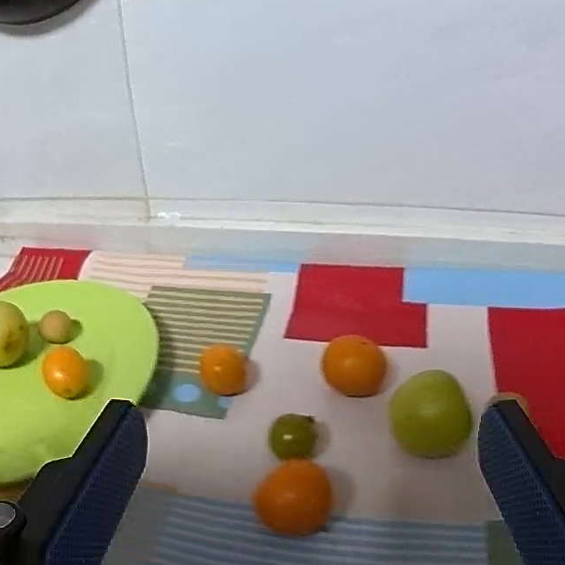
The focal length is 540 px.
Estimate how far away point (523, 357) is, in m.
0.361
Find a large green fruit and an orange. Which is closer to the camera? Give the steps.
Large green fruit: pixel (428, 411), depth ≈ 27.7 cm
Orange: pixel (292, 503), depth ≈ 24.0 cm
Comparison: 24.0 < 27.7
Answer: orange
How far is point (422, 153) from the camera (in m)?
0.418
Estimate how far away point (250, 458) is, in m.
0.301
